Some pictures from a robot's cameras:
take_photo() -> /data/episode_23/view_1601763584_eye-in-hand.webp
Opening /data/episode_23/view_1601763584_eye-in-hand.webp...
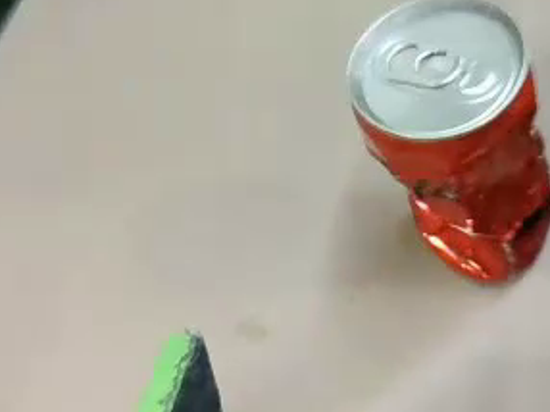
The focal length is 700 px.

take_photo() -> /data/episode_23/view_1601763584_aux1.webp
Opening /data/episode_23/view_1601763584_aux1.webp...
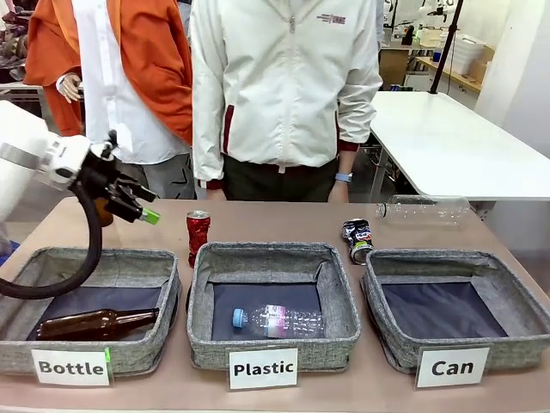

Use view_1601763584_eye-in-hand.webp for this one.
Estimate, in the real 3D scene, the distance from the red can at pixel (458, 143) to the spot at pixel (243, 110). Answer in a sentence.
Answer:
The distance of the red can at pixel (458, 143) from the spot at pixel (243, 110) is about 16 cm.
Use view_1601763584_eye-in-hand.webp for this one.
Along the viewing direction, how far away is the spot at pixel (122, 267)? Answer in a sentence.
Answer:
Relative to the camera, the spot at pixel (122, 267) sits at a depth of 30 cm.
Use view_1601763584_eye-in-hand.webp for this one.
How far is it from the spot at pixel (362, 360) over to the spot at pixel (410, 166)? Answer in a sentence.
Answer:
Between the spot at pixel (362, 360) and the spot at pixel (410, 166), the distance is 11 cm.
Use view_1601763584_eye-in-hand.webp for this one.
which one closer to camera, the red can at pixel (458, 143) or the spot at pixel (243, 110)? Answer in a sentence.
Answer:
Between the red can at pixel (458, 143) and the spot at pixel (243, 110), the lens is nearest to the red can at pixel (458, 143).
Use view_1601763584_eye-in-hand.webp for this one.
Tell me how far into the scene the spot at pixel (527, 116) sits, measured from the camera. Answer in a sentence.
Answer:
Along the camera's viewing axis, the spot at pixel (527, 116) is 18 cm out.
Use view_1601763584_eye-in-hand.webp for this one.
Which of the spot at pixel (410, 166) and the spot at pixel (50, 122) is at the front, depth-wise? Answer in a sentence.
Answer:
Between the spot at pixel (410, 166) and the spot at pixel (50, 122), the one that comes first in depth is the spot at pixel (410, 166).
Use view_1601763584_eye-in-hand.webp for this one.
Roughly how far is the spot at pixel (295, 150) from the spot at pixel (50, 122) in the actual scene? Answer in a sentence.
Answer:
Going straight from the spot at pixel (295, 150) to the spot at pixel (50, 122) covers 13 cm.
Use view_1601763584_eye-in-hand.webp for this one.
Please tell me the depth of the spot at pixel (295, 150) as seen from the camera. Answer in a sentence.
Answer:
The spot at pixel (295, 150) appears at a camera distance of 31 cm.
